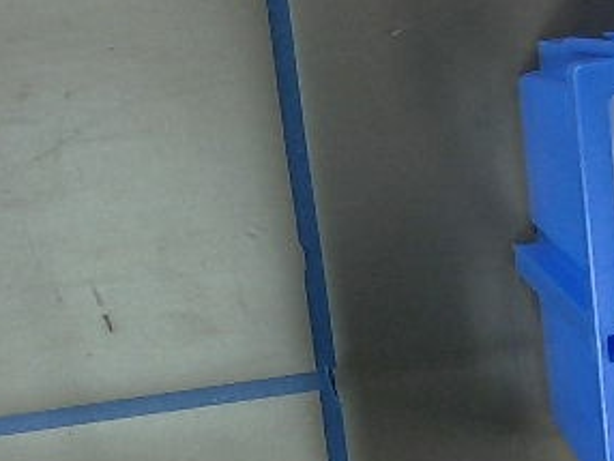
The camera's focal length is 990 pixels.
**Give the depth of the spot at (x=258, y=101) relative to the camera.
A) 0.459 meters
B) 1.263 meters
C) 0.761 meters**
A)

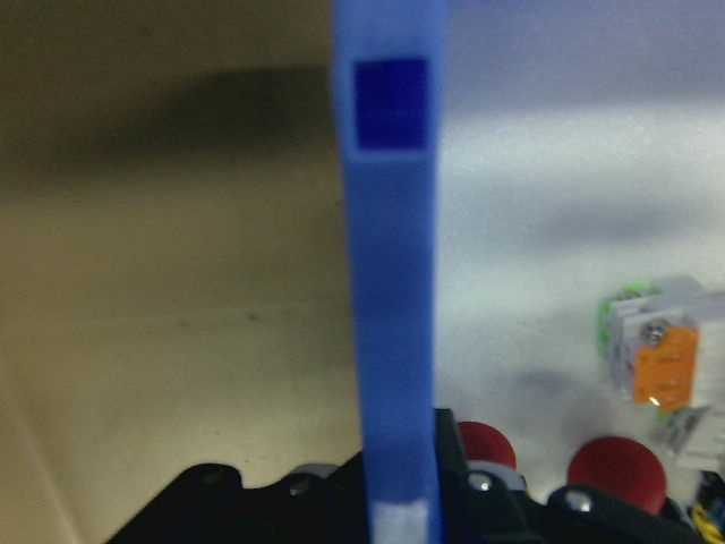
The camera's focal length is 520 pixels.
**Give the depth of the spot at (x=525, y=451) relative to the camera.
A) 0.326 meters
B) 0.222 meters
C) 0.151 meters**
B)

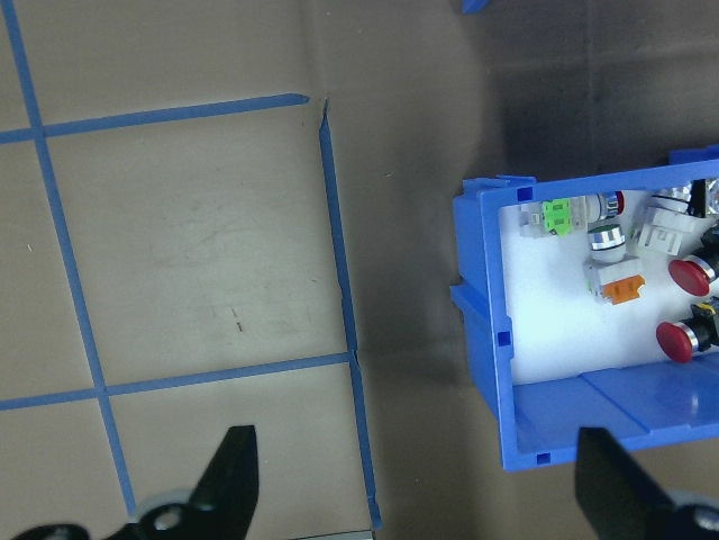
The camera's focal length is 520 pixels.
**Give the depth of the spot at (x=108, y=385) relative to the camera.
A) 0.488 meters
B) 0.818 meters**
A)

